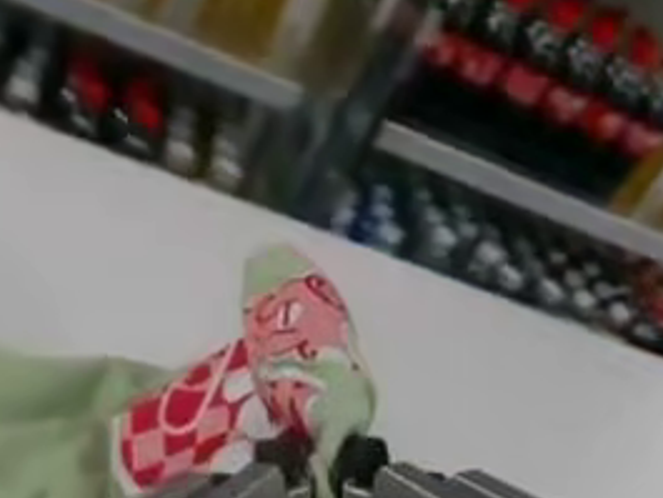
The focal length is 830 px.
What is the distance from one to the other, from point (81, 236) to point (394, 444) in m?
0.202

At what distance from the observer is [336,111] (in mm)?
1003

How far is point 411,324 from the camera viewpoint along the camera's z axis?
54.7 centimetres

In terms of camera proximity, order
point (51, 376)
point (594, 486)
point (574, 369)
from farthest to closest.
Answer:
point (574, 369) > point (594, 486) > point (51, 376)

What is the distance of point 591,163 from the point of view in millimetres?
1245

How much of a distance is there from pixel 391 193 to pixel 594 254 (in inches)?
16.86

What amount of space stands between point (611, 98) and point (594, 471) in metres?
0.798

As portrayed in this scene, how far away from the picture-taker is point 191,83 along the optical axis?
1.252 m

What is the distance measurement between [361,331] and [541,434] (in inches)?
5.02

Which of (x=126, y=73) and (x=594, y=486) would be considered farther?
(x=126, y=73)

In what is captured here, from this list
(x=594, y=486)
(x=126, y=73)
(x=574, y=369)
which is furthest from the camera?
(x=126, y=73)

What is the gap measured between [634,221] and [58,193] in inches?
40.78

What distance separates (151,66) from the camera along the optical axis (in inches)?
47.13

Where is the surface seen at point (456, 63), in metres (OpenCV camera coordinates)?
(0.166, -0.249, 1.128)

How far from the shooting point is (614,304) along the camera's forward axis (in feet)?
4.556

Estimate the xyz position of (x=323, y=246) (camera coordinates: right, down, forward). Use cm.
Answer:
(-0.6, -0.2, 57.5)

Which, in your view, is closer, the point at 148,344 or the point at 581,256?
the point at 148,344

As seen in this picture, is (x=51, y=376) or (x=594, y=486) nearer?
(x=51, y=376)

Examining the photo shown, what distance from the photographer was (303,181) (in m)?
1.044

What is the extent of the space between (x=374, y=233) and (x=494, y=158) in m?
0.203

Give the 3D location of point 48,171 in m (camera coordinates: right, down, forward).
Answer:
(-0.169, -0.046, 0.481)

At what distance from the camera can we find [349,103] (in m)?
0.995

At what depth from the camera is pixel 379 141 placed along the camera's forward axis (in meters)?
1.141
